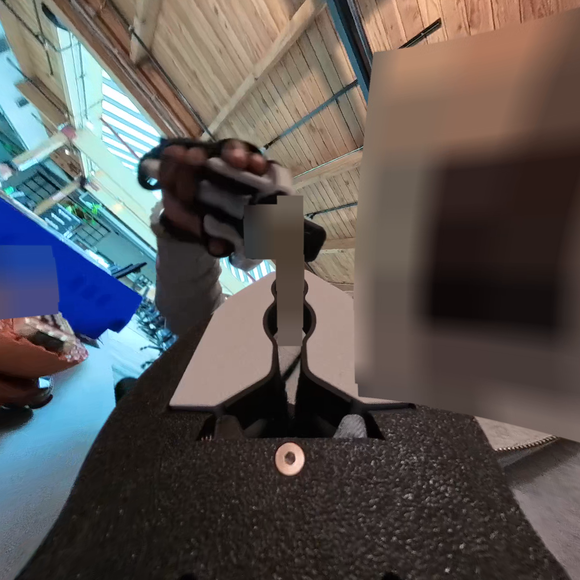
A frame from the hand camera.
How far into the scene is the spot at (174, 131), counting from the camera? Approx. 391.5 cm.
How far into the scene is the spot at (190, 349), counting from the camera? Approx. 8.0 cm.
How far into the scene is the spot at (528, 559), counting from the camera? Approx. 4.0 cm.
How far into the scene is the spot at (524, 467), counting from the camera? Approx. 17.6 cm.
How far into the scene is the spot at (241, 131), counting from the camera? Approx. 363.5 cm.
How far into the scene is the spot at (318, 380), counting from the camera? Approx. 7.0 cm.
